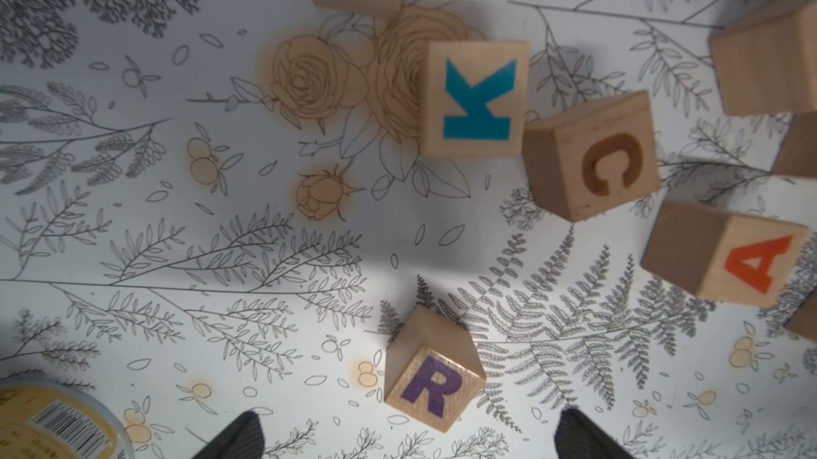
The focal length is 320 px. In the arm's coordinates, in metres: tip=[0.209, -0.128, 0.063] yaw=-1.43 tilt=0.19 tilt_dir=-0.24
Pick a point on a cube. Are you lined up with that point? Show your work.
Cube: at (471, 73)
Going straight down, the gripper lands at: (401, 369)
Offset right in the image: about 0.021 m
Offset up in the image: about 0.094 m
Image right, in the arm's axes = (cos(yaw), sin(yaw)) = (cos(-1.43), sin(-1.43)) = (0.140, -0.990)
Image up, in the arm's axes = (-sin(yaw), cos(yaw)) = (0.990, 0.140)
Move = offset right * image right + offset up * image up = 0.021 * (0.140, -0.990) + 0.094 * (0.990, 0.140) = (0.096, -0.008) m
Target = tip + move = (0.209, -0.128) + (0.096, -0.008) = (0.305, -0.136) m
Distance to move = sqrt(0.096^2 + (-0.008)^2) = 0.096 m
Lined up (within 0.02 m)? 0.096 >= 0.02, so no
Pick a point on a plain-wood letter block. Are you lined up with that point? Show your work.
Plain-wood letter block: at (434, 368)
Going straight down, the gripper lands at: (401, 369)
Offset right in the image: about 0.012 m
Offset up in the image: about 0.001 m
Image right, in the arm's axes = (cos(yaw), sin(yaw)) = (cos(-1.43), sin(-1.43)) = (0.140, -0.990)
Image up, in the arm's axes = (-sin(yaw), cos(yaw)) = (0.990, 0.140)
Move = offset right * image right + offset up * image up = 0.012 * (0.140, -0.990) + 0.001 * (0.990, 0.140) = (0.003, -0.012) m
Target = tip + move = (0.209, -0.128) + (0.003, -0.012) = (0.212, -0.140) m
Distance to move = sqrt(0.003^2 + (-0.012)^2) = 0.012 m
Lined up (within 0.02 m)? 0.012 < 0.02, so yes
